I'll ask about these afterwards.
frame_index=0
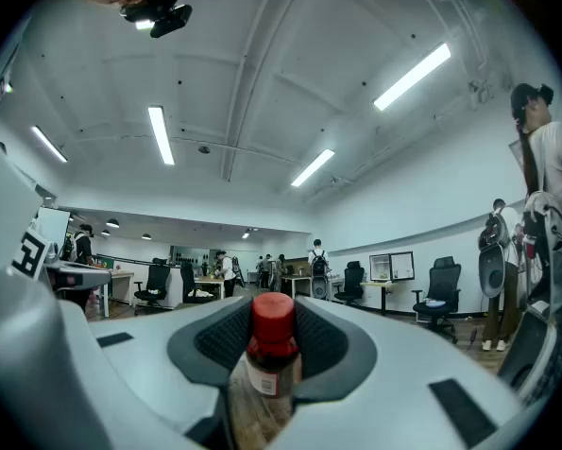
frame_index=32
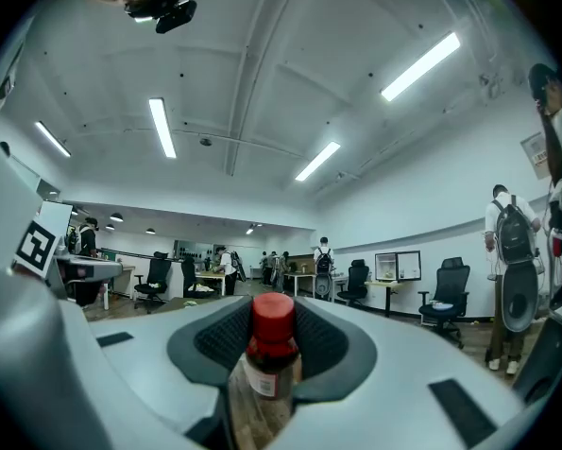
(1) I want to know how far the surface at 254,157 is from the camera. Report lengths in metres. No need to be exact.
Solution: Roughly 3.1 m
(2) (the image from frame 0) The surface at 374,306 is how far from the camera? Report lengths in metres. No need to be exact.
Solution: Roughly 2.6 m
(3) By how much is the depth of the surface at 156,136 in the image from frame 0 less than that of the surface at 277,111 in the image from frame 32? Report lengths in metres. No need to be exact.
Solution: 0.6 m
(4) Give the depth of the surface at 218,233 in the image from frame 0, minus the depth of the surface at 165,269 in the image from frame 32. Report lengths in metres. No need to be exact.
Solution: 3.3 m
